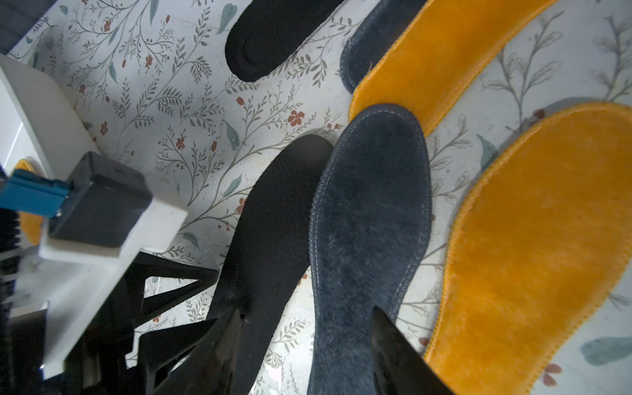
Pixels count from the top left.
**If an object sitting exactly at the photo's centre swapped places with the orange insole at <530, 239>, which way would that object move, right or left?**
Right

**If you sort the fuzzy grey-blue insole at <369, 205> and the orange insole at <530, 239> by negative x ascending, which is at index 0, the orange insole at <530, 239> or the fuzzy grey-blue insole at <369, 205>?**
The orange insole

